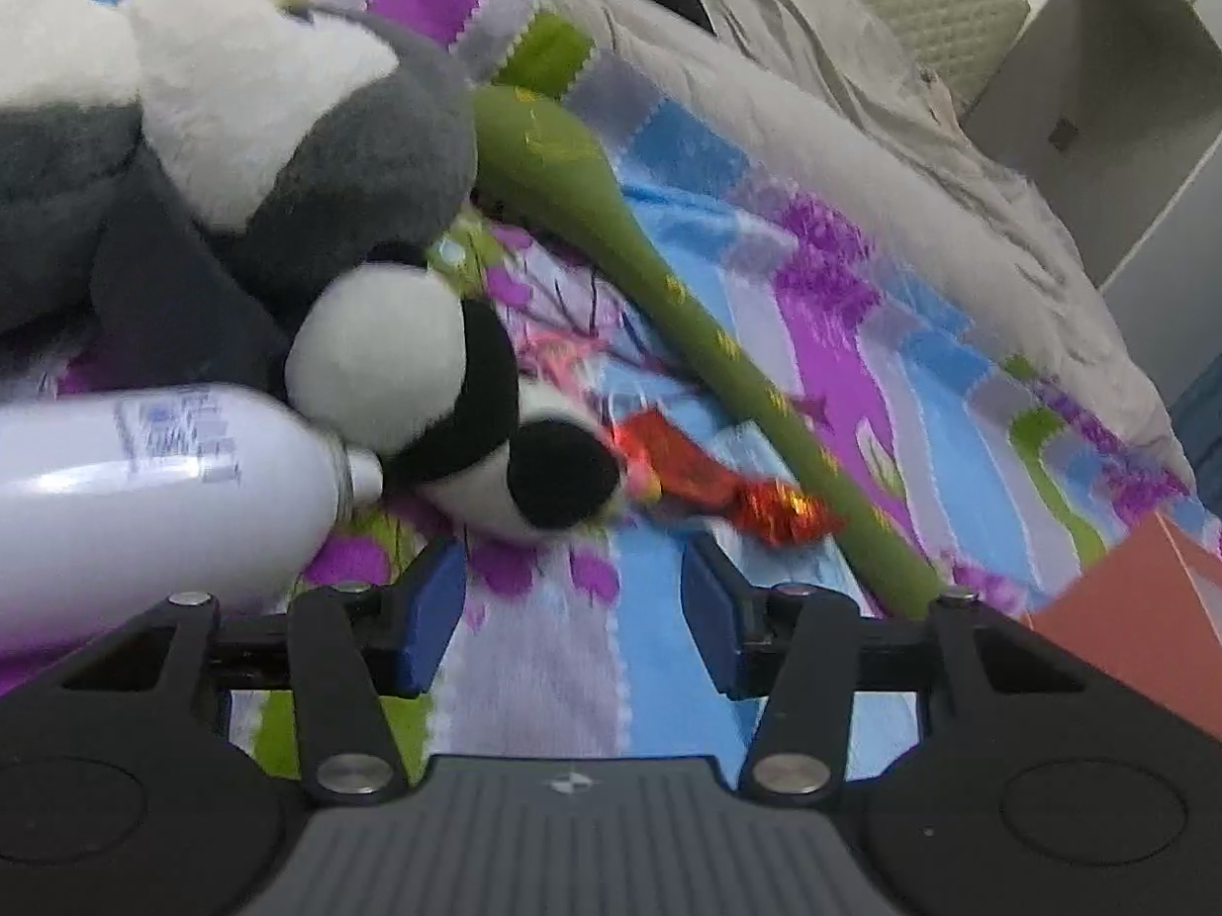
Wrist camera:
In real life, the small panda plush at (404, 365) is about 10.2 cm long.
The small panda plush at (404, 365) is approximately 5.8 cm in width.
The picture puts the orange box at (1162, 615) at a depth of 23.8 cm.
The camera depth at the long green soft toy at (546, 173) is 38.1 cm.
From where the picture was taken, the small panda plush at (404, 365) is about 20.9 cm away.
